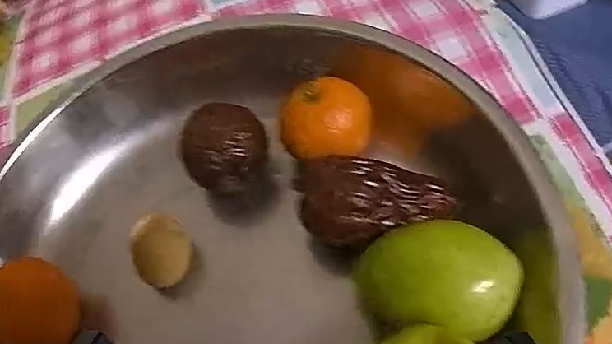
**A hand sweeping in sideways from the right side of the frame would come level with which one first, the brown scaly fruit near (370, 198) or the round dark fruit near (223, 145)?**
The brown scaly fruit

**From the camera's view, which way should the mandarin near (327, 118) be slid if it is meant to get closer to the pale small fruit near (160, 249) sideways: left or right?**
Left

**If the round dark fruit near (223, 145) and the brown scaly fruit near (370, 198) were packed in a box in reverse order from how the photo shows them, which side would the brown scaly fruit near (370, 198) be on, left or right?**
Left

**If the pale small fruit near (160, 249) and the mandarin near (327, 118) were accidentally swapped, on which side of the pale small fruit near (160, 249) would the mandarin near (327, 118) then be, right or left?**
Left

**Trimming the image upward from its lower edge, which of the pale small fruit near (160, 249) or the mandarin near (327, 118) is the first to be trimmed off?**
The pale small fruit

